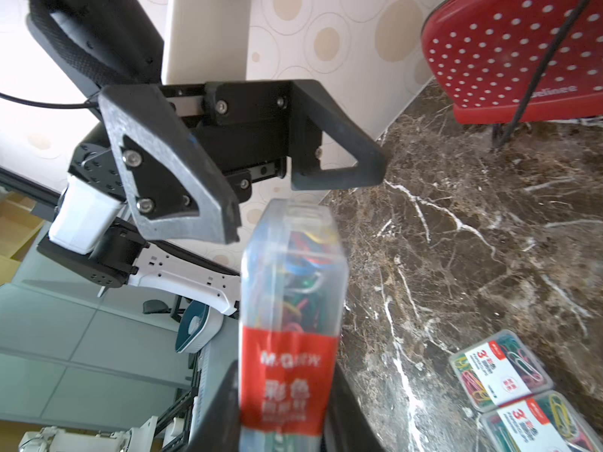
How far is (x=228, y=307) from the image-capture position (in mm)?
489

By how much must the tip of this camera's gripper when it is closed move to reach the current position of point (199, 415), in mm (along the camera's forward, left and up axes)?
(618, 291, -463)

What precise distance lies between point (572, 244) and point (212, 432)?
38.0 cm

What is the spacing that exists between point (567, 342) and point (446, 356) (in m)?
0.11

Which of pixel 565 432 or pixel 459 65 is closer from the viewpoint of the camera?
pixel 565 432

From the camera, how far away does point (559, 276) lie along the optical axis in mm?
284

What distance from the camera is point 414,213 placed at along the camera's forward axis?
1.489 feet

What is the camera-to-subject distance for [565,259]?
28.7 cm

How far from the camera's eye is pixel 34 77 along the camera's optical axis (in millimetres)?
491

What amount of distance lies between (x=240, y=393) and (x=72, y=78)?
0.22 m

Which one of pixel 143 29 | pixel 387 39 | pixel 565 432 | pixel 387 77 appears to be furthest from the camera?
pixel 387 77

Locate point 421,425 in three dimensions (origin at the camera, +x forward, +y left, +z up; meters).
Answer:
(0.317, -0.142, -0.223)

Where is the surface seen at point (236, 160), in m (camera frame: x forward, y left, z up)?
(0.159, 0.043, 0.039)

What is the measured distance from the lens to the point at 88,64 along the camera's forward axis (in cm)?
15.0

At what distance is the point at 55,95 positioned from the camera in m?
0.52

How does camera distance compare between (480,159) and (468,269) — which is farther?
(480,159)

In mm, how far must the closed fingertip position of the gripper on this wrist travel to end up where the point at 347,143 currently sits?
104

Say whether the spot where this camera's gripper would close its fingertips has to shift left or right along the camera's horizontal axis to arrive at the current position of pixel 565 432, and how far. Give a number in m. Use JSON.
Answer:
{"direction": "right", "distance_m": 0.220}

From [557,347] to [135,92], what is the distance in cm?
38.8

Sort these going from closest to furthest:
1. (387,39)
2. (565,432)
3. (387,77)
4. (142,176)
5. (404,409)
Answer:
(142,176) → (565,432) → (404,409) → (387,39) → (387,77)

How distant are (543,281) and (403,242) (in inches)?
7.02

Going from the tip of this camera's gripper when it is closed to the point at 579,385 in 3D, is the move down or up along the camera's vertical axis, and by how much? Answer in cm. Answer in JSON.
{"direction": "down", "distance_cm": 8.1}

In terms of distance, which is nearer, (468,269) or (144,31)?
(144,31)

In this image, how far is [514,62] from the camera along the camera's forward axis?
0.30 meters

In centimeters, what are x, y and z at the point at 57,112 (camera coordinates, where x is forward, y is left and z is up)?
(53.5, 56.4, 24.4)

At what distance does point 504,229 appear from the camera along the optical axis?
1.116 feet

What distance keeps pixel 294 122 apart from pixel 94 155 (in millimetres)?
180
